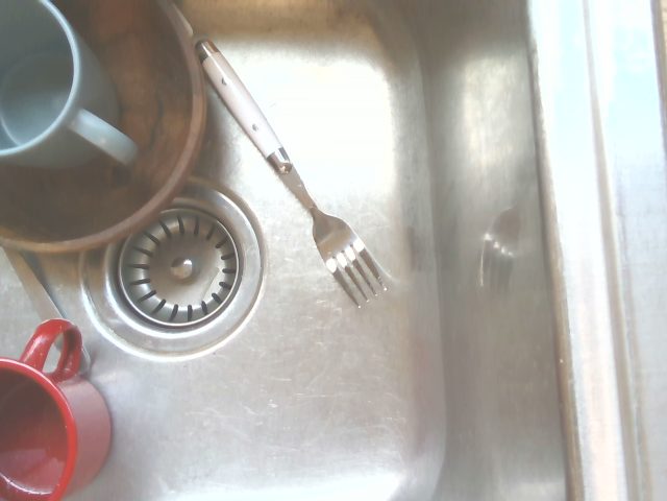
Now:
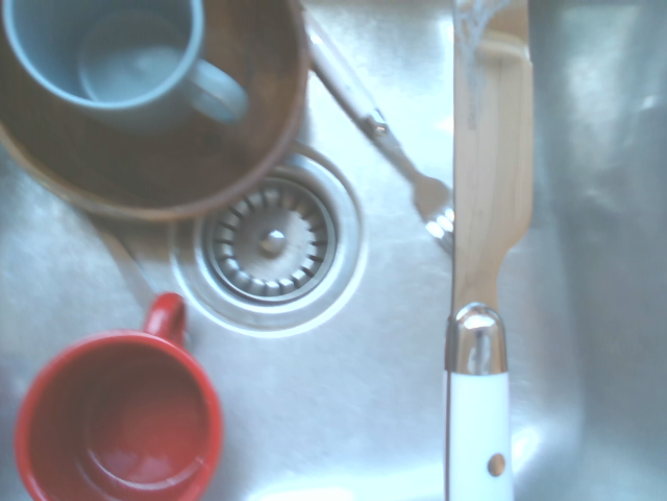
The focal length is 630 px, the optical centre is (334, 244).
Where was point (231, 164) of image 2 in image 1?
[136, 197]
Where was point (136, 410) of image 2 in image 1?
[34, 422]
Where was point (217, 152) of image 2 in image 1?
[125, 185]
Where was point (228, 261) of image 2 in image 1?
[140, 285]
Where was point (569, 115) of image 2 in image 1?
[445, 167]
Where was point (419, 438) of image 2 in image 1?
[299, 467]
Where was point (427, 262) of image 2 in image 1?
[322, 297]
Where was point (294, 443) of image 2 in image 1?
[180, 462]
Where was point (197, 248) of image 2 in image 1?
[106, 273]
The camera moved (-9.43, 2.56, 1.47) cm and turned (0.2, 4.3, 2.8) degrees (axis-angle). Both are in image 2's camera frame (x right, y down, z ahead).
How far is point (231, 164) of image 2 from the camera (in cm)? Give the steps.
Same point in image 1: (136, 197)
Lens distortion: small
Without the rotation = (136, 197) rotated by (-0.2, -4.3, -2.8) degrees = (81, 209)
Shift in x = 81 - 231 = -150 px
Pixels from centre = 81 - 334 = -253 px
Depth = (focal length · move right - pixels from centre · move ahead) / shift = (630 · (-9.43) - (-253) · 1.47) / (-150) = (-5940.9 - (-371.91)) / (-150) = -5568.99 / (-150) = 37.1 cm
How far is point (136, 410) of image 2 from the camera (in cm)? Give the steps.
Same point in image 1: (34, 422)
Lens distortion: small
Without the rotation = (34, 422) rotated by (-0.2, -4.3, -2.8) degrees = (-17, 448)
Shift in x = -17 - 136 = -153 px
Pixels from centre = -17 - 334 = -351 px
Depth = (focal length · move right - pixels from centre · move ahead) / shift = (630 · (-9.43) - (-351) · 1.47) / (-153) = (-5940.9 - (-515.97)) / (-153) = -5424.93 / (-153) = 35.5 cm
